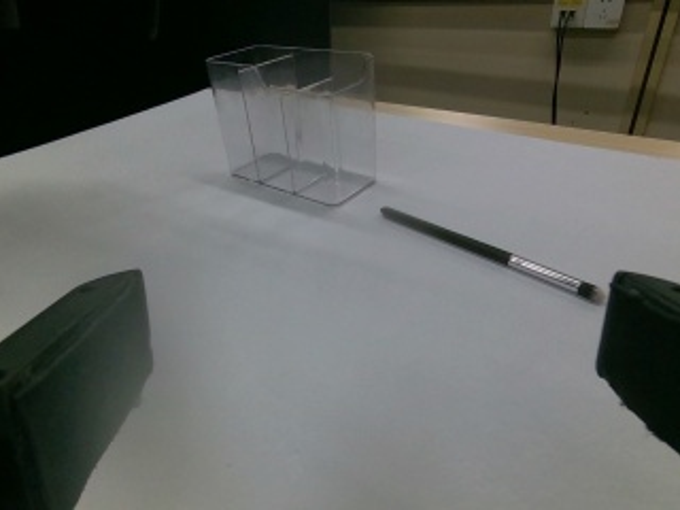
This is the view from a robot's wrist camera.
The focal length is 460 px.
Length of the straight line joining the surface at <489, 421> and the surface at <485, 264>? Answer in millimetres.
112 millimetres
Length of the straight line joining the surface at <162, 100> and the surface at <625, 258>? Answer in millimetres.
1012 millimetres
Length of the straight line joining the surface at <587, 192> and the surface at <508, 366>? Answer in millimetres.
193 millimetres
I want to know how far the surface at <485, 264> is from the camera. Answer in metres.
0.280 metres
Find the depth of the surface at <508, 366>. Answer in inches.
8.4 inches
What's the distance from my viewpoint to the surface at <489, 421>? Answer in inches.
7.5 inches
